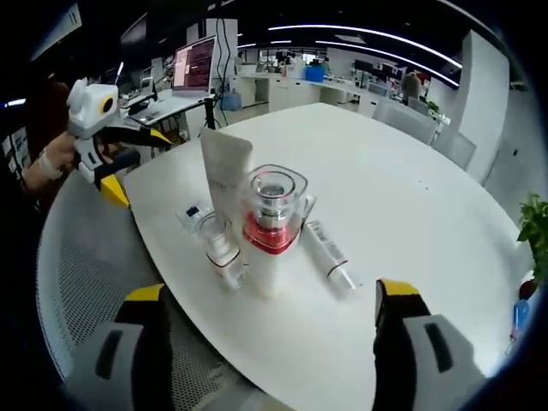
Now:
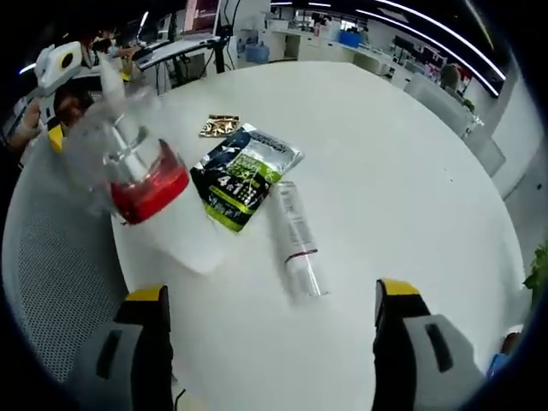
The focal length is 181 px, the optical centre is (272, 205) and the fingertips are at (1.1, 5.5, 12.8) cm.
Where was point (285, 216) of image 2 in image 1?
[320, 244]
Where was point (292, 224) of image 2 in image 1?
[326, 248]
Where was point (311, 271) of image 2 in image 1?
[346, 275]
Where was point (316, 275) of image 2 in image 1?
[350, 278]
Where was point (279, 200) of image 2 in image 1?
[313, 234]
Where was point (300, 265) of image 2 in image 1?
[339, 272]
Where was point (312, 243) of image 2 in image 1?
[342, 258]
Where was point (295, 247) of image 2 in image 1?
[332, 262]
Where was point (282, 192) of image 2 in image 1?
[314, 228]
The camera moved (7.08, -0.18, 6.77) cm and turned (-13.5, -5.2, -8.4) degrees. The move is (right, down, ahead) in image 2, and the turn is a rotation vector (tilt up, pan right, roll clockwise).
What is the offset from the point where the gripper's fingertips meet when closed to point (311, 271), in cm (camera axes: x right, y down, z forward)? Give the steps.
Same point in image 1: (346, 275)
Lens distortion: too large to triangulate
Estimated depth ~ 14.4 cm
Right of the camera ~ 3.3 cm
Down from the camera ~ 5.7 cm
From the fingertips = (right, down, depth) - fingertips = (3.3, 5.7, 14.4) - (1.1, 5.5, 12.8) = (2.2, 0.2, 1.6) cm
Between the fingers? no
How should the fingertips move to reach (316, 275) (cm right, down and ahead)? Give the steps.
Same point in image 1: (350, 278)
Lens distortion: too large to triangulate
Estimated depth ~ 14.3 cm
Right of the camera ~ 3.8 cm
Down from the camera ~ 6.0 cm
From the fingertips = (right, down, depth) - fingertips = (3.8, 6.0, 14.3) - (1.1, 5.5, 12.8) = (2.7, 0.5, 1.5) cm
Between the fingers? no
